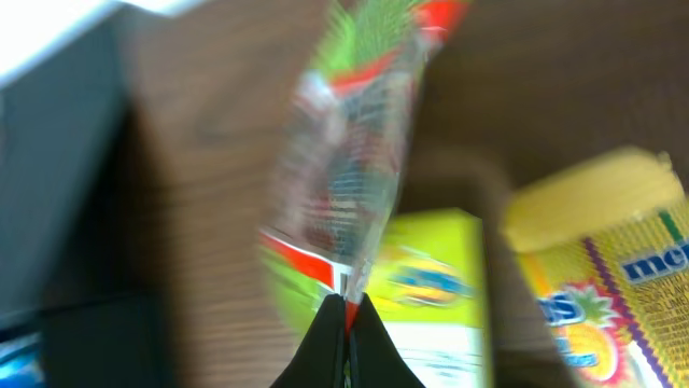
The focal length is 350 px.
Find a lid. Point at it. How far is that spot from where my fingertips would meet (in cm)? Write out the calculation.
Where the fingertips would meet: at (340, 320), depth: about 9.5 cm
Lid: at (622, 183), depth: about 11.0 cm
Ahead = object depth - fingertip depth = 11.0 - 9.5 = 1.5 cm
Right of the fingertips: about 8.9 cm
Down from the fingertips: about -3.8 cm
Straight-line distance = sqrt(ahead^2 + right^2 + down^2) = sqrt(1.5^2 + 8.9^2 + (-3.8)^2) = 9.8 cm
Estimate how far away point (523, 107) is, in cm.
16.8
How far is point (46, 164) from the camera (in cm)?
28.4
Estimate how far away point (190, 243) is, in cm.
24.6
